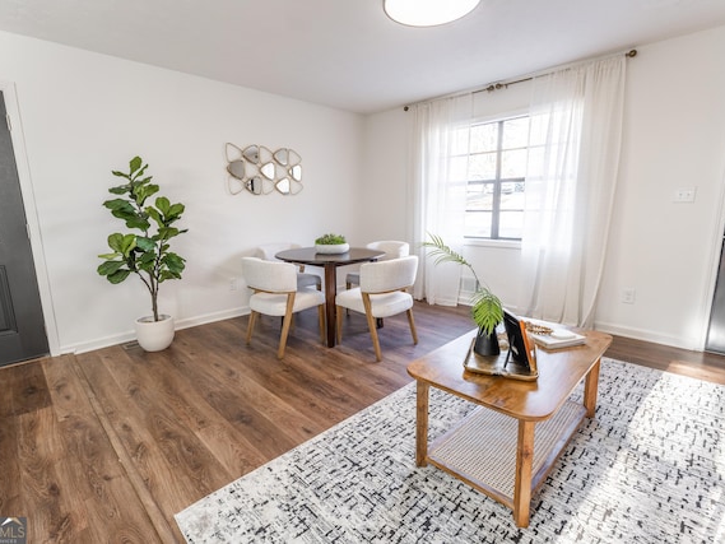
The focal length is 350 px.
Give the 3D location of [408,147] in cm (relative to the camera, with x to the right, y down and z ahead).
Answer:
(58, -158, 451)

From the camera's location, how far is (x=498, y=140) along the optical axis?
3903mm

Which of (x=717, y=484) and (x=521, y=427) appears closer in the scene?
(x=521, y=427)

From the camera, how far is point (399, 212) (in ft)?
15.7

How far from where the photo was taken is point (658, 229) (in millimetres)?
3034

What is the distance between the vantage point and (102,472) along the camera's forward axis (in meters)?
1.61

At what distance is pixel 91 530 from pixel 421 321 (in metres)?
2.96

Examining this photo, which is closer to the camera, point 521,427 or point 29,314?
point 521,427

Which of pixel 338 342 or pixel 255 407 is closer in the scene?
pixel 255 407

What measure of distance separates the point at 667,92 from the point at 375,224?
3241 mm

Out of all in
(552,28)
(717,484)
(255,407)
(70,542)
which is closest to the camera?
(70,542)

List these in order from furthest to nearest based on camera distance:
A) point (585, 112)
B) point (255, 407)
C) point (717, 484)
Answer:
point (585, 112) > point (255, 407) > point (717, 484)

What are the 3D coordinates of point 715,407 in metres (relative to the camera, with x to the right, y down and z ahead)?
(2.05, 0.78, 2.12)

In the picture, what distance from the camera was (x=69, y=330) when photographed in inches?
114

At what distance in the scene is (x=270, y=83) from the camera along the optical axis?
3.61 metres

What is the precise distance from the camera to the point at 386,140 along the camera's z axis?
479 centimetres

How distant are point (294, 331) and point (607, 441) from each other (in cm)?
249

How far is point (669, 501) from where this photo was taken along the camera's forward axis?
145 cm

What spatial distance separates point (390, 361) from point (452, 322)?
1171 millimetres

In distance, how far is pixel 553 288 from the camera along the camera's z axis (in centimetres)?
353

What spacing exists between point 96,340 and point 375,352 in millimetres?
2424

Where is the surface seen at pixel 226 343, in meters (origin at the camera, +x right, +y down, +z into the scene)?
(-1.23, 0.64, 3.15)

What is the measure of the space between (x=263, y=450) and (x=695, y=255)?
11.5 feet
